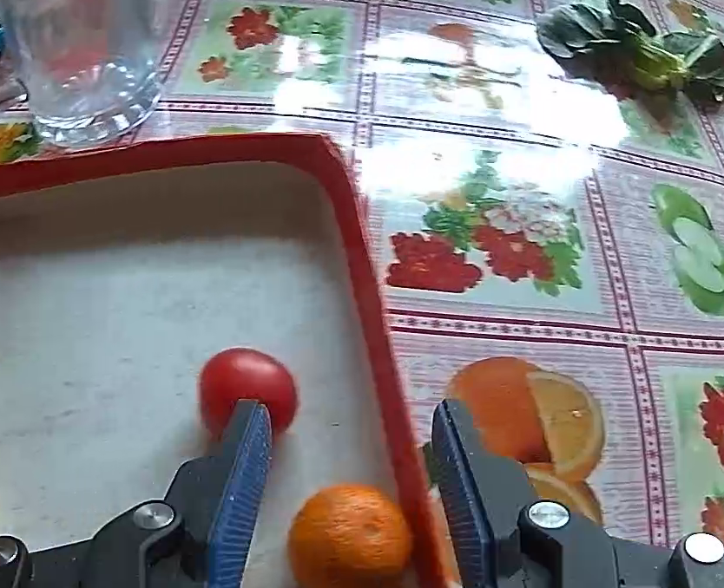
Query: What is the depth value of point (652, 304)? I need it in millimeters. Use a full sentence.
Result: Measured from the camera, point (652, 304) is 227 millimeters away.
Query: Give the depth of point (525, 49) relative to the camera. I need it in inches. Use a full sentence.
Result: Looking through the camera, point (525, 49) is about 12.9 inches away.
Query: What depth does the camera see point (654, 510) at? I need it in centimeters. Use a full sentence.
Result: The distance between the lens and point (654, 510) is 17.3 centimeters.
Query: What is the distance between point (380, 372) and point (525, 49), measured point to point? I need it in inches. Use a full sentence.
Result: Going straight from point (380, 372) to point (525, 49) covers 10.5 inches.
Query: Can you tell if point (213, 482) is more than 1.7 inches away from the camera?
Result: yes
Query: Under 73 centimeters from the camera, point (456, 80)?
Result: yes
